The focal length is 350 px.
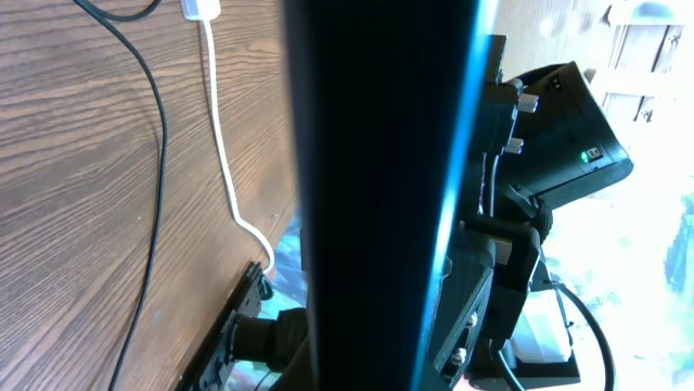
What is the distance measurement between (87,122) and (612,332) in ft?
4.78

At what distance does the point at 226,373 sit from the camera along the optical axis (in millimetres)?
505

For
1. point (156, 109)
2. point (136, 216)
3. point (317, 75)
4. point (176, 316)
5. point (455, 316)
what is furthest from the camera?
point (176, 316)

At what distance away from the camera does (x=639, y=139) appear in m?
0.85

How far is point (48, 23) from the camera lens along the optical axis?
271 millimetres

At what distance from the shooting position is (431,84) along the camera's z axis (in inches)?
1.59

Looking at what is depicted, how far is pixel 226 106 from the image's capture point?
0.55 metres

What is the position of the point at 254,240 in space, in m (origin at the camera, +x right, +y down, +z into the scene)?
(-0.178, 0.084, 0.670)

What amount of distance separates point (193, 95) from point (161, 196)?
0.478 ft

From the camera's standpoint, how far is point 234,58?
0.57 m

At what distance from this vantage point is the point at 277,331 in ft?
1.67

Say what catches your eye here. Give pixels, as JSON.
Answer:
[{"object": "black cable", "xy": [163, 164]}]

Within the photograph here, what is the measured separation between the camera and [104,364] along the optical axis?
33.2 cm

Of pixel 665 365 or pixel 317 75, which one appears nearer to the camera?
pixel 317 75

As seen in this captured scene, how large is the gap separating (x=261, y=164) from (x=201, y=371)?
1.236 feet

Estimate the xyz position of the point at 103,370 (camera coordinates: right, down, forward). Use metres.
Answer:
(-0.232, 0.165, 0.331)

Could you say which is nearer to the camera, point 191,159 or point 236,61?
point 191,159

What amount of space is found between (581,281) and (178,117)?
1169mm
